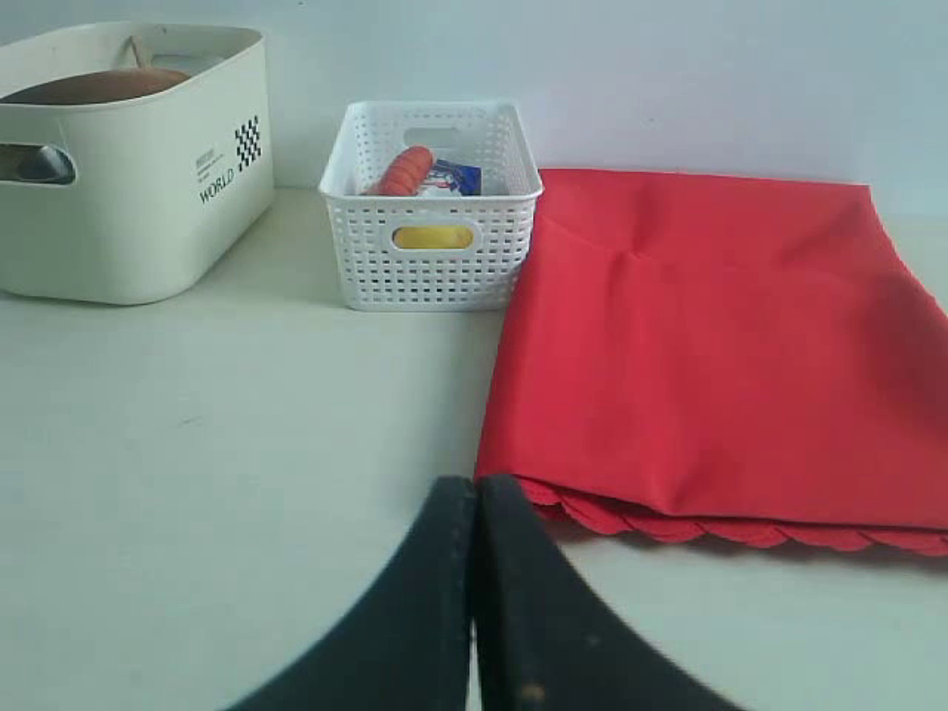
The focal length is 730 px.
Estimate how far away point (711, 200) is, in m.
0.610
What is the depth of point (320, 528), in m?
0.344
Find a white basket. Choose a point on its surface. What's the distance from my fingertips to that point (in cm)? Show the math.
Where the fingertips would meet: pixel (480, 532), depth ~ 12.0 cm
White basket: pixel (387, 277), depth ~ 49.6 cm
Forward = object depth - fingertip depth = 49.6 - 12.0 = 37.6 cm
Right of the fingertips ~ -5.8 cm
Down from the fingertips ~ -6.7 cm
Straight-line distance = sqrt(forward**2 + right**2 + down**2) = sqrt(37.6**2 + (-5.8)**2 + (-6.7)**2) = 38.6 cm
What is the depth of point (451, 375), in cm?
44.8
